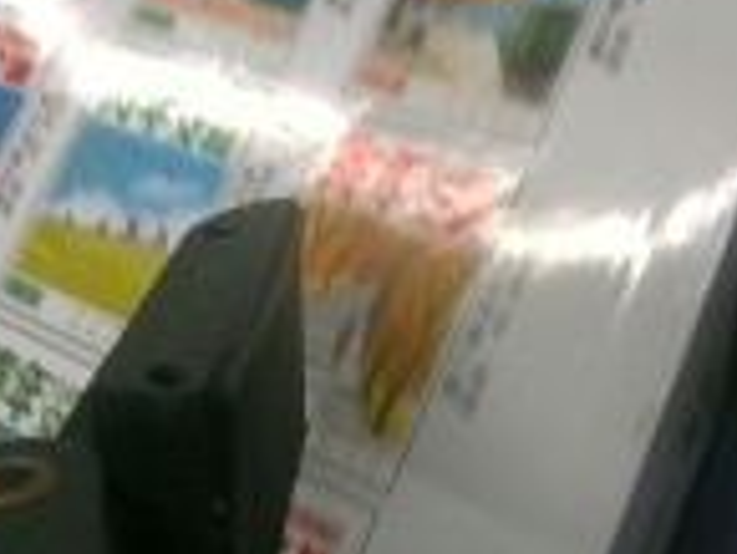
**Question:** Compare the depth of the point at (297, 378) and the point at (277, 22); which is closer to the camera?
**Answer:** the point at (297, 378)

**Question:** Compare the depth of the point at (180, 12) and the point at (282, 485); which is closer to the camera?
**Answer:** the point at (282, 485)

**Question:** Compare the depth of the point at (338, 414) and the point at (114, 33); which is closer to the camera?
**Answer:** the point at (338, 414)

